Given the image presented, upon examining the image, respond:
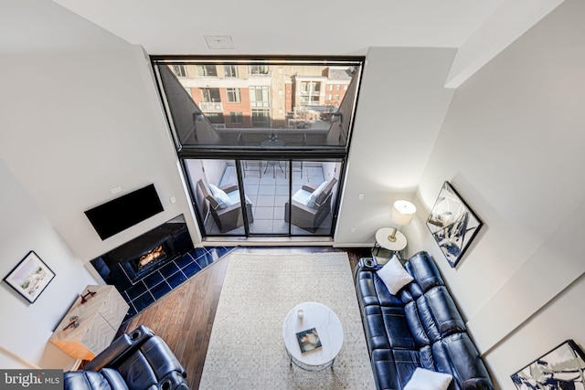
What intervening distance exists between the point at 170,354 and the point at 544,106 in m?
4.73

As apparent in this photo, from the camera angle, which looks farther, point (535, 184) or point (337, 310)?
point (337, 310)

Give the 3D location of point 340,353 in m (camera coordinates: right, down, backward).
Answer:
(0.70, 2.30, -3.78)

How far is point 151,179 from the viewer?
404cm

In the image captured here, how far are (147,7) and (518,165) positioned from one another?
3.90 m

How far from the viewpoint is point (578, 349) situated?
190cm

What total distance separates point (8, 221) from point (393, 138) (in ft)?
16.2

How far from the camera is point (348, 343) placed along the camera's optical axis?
387 centimetres

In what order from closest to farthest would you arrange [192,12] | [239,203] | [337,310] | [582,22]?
1. [582,22]
2. [192,12]
3. [337,310]
4. [239,203]

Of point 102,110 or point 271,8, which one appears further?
point 102,110

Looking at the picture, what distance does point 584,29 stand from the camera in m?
1.97

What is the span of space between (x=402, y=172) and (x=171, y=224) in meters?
4.14

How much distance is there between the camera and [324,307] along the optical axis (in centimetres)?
381

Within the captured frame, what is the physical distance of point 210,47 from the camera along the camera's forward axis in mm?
3182

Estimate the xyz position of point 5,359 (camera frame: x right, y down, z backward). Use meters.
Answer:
(-3.03, 1.74, -2.74)

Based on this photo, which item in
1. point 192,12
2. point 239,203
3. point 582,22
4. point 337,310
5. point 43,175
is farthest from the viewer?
point 239,203

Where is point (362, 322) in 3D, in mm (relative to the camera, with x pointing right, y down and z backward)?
(1108, 2028, -4121)

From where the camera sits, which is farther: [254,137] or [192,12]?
[254,137]

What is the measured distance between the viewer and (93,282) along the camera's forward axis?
4.16m

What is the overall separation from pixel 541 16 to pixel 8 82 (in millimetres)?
5068

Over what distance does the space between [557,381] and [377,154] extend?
3.04 meters

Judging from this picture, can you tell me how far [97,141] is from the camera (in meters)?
3.37

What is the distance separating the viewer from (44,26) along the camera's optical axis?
2535 mm
